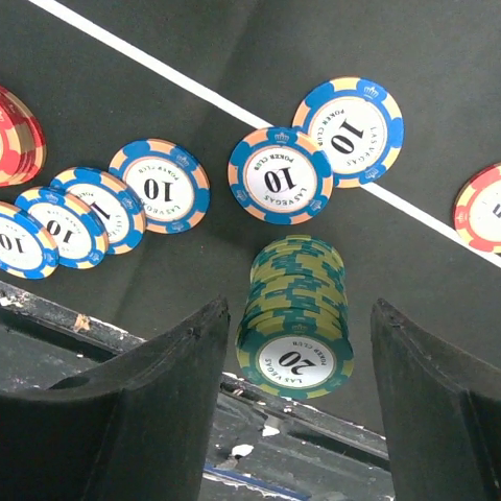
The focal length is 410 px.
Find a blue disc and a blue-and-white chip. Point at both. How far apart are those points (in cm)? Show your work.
Blue disc: at (75, 227), depth ≈ 16.7 cm
Blue-and-white chip: at (100, 190), depth ≈ 15.9 cm
Offset across the image ≈ 2.0 cm
Depth offset = 16.7 − 15.9 = 0.8 cm
Distance = √(offset across the image² + depth offset²) = √(2.0² + 0.8²) = 2.2 cm
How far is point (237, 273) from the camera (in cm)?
18.7
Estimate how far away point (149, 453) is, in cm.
7.3
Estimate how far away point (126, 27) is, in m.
0.132
